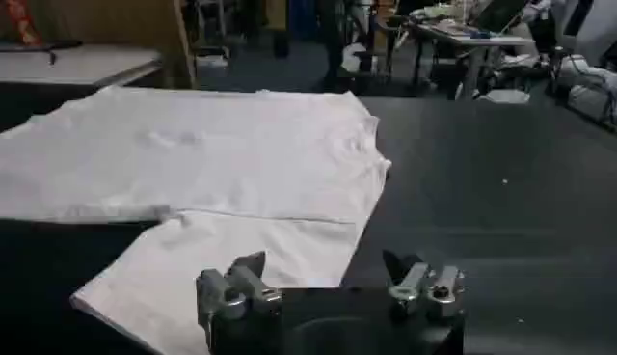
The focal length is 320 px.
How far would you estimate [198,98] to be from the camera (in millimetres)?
679

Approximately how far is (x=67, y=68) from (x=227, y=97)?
65.2 centimetres

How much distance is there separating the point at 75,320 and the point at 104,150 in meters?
0.307

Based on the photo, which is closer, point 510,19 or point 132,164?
point 132,164

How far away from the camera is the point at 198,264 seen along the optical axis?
0.279 m

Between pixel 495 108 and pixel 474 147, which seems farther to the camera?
pixel 495 108

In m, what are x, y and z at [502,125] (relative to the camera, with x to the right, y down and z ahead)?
(0.358, -0.104, 0.582)

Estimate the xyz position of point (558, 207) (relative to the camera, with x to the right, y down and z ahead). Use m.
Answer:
(0.292, 0.031, 0.366)

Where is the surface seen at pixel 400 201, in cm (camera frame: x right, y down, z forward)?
(10.7, 2.3, 37.4)

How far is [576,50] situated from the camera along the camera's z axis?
1518mm

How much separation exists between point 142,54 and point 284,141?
1021 millimetres

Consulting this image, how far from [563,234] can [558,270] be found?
62mm

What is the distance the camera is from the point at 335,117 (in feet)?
1.966

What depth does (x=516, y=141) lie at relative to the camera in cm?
52.3

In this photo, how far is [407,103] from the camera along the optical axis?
2.221 ft

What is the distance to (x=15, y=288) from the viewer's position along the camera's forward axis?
26.3 cm

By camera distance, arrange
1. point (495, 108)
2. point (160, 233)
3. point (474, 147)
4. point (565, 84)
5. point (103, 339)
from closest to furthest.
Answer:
1. point (103, 339)
2. point (160, 233)
3. point (474, 147)
4. point (495, 108)
5. point (565, 84)

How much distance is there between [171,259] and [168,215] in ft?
0.220

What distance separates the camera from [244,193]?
1.221ft

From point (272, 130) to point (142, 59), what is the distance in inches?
34.82

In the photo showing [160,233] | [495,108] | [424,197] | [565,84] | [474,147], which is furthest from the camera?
[565,84]

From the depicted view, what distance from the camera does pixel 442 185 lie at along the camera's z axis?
1.327ft

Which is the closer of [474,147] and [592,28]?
[474,147]
